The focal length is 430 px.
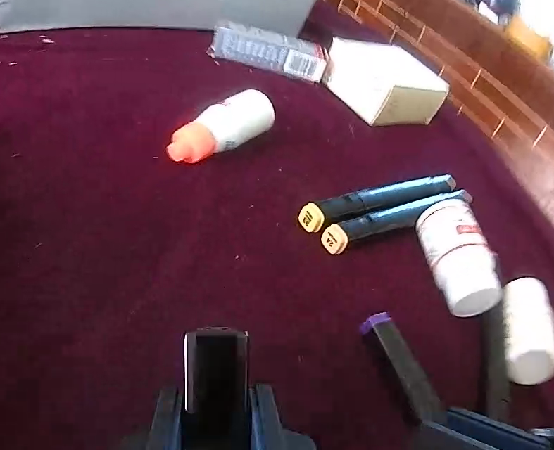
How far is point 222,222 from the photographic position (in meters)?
0.208

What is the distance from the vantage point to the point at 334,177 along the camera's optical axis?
0.886ft

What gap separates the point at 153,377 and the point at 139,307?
30 mm

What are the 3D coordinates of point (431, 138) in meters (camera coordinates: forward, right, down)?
(0.377, 0.144, -0.083)

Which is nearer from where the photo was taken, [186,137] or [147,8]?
[186,137]

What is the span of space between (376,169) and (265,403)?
226 millimetres

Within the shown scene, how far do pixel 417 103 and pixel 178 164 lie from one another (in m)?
0.235

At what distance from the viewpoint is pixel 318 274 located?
0.678 ft

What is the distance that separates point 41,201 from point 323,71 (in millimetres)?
257

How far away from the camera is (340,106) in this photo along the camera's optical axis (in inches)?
13.74

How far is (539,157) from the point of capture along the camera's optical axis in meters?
0.812

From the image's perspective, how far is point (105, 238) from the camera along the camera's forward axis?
0.177 m

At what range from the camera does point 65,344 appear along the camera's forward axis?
0.138 m

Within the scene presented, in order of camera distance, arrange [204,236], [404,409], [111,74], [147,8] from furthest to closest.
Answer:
1. [147,8]
2. [111,74]
3. [204,236]
4. [404,409]

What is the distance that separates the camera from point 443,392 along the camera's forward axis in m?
0.184

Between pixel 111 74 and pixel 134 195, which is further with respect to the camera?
pixel 111 74

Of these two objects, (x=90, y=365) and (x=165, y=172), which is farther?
(x=165, y=172)

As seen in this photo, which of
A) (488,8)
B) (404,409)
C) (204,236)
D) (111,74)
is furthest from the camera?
(488,8)

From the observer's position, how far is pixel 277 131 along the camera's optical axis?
11.22 inches

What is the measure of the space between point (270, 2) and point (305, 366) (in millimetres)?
330

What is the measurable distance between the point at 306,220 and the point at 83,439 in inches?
5.87

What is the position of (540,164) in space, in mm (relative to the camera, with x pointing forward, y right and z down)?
(814, 577, -151)

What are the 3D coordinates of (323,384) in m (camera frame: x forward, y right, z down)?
(0.166, 0.020, 0.064)
